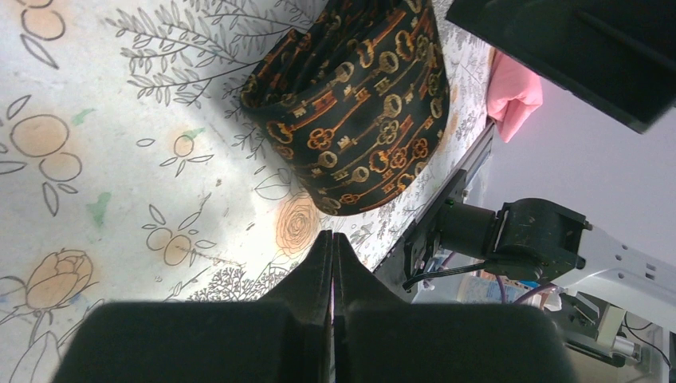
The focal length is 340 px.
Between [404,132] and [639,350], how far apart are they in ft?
3.24

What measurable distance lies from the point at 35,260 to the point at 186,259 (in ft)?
0.17

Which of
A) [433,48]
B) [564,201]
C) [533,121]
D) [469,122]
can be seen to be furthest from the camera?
[564,201]

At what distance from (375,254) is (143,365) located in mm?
286

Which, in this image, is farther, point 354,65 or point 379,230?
point 379,230

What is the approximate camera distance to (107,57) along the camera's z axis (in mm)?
102

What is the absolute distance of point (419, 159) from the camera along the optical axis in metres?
0.17

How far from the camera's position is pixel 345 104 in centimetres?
13.2

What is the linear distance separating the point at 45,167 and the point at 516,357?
121 millimetres

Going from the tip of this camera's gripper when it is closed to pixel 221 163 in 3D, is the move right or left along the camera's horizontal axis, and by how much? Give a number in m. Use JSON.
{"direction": "left", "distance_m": 0.048}

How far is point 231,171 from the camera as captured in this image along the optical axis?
0.498ft

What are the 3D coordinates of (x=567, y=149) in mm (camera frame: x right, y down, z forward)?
(405, -81, 605)

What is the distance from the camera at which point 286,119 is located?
0.13 m

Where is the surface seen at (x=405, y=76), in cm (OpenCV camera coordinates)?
(2.7, -4.9, 14.3)

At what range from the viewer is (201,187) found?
140 mm

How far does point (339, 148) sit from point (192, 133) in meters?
0.06

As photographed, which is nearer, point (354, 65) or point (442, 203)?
point (354, 65)

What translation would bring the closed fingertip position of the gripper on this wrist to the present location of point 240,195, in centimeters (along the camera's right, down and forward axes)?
(-4.4, -1.9, 1.0)

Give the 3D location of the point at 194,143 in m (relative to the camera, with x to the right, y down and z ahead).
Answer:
(-0.057, -0.020, 0.133)

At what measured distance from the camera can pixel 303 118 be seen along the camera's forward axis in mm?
128

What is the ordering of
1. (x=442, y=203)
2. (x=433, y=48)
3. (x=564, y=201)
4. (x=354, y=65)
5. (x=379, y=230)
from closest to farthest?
(x=354, y=65) → (x=433, y=48) → (x=379, y=230) → (x=442, y=203) → (x=564, y=201)

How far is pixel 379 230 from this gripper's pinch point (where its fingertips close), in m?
0.16

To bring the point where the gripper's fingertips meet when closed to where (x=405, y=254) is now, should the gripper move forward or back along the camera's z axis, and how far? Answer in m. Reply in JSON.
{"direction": "forward", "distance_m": 0.221}

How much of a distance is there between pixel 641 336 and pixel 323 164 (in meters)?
1.01

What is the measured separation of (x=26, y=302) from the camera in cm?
9.9

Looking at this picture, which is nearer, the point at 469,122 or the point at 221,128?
the point at 221,128

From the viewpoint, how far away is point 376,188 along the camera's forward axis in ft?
0.53
